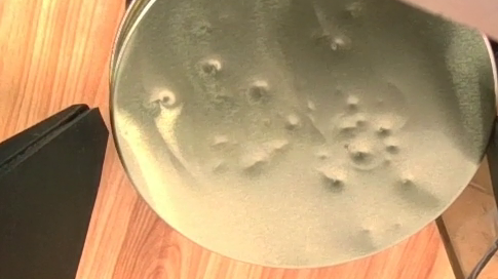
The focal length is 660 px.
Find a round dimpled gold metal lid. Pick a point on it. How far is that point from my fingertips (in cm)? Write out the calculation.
Where the fingertips would meet: pixel (292, 128), depth ~ 14.9 cm
Round dimpled gold metal lid: pixel (306, 93), depth ~ 13.9 cm
Ahead = object depth - fingertip depth = 13.9 - 14.9 = -1.0 cm
Right of the fingertips ~ 0.3 cm
Down from the fingertips ~ -0.8 cm
Straight-line distance = sqrt(ahead**2 + right**2 + down**2) = sqrt((-1.0)**2 + 0.3**2 + (-0.8)**2) = 1.3 cm
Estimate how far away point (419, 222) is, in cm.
15.4
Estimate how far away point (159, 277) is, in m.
0.239
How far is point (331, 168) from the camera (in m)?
0.146
